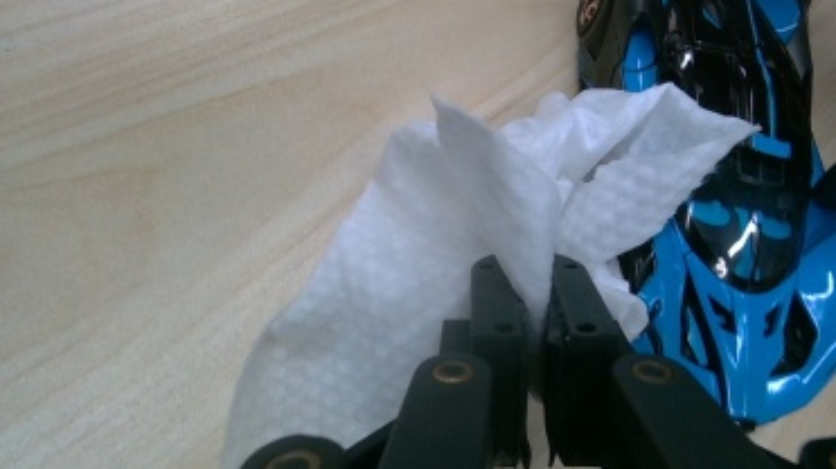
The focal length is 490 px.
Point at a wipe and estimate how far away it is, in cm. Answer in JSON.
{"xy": [332, 370], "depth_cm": 9.1}
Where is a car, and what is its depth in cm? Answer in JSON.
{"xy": [742, 278], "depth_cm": 11.2}
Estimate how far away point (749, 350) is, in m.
0.110
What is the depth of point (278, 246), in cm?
10.9
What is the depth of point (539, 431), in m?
0.111
